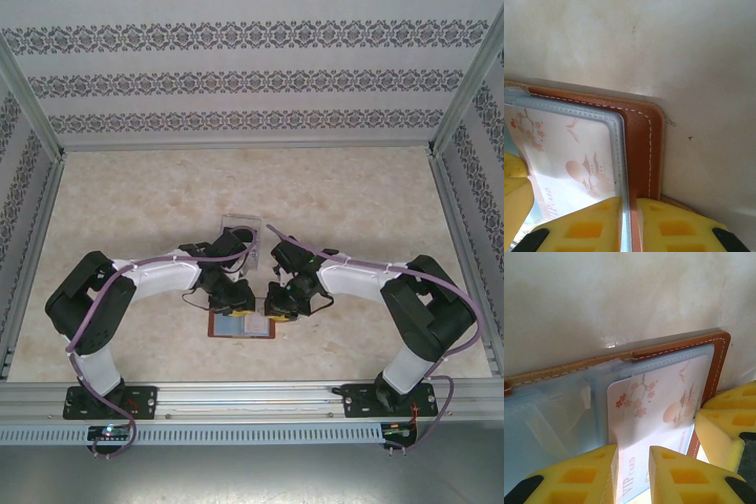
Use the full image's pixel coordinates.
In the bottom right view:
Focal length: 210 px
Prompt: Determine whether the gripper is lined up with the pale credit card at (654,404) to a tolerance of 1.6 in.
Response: yep

